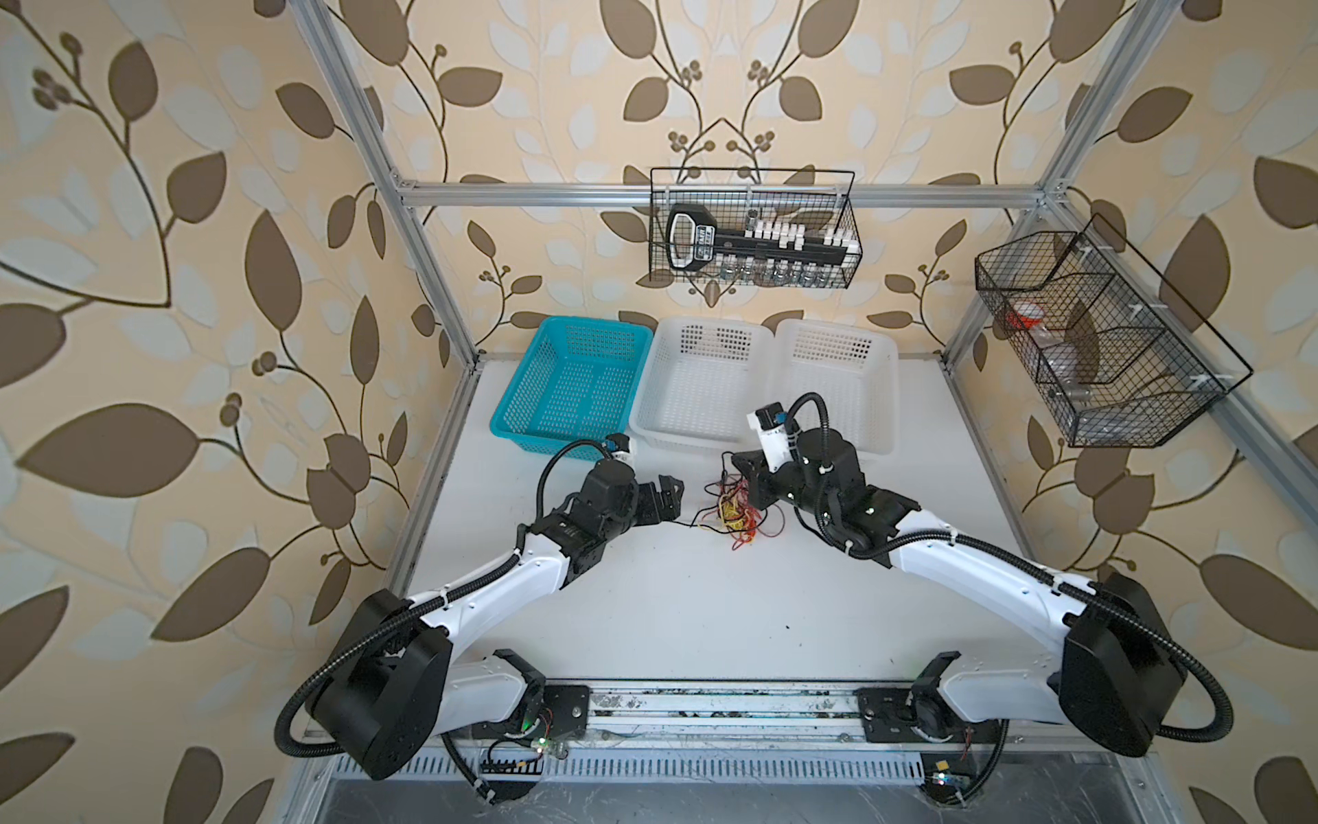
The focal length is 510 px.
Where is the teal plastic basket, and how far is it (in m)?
(579, 382), 1.176 m
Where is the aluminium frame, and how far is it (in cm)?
(427, 252), 102.8 cm
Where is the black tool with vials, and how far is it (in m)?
(772, 250), 0.838 m
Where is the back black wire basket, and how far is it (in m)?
(709, 226), 0.831 m
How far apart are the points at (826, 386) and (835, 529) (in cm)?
60.2
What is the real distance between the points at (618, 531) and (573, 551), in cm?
10.0
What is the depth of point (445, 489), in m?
1.008
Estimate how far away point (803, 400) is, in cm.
62.3
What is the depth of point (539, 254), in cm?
104.5
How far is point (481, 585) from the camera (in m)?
0.495
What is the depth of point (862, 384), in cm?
116.7
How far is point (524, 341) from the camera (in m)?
1.133
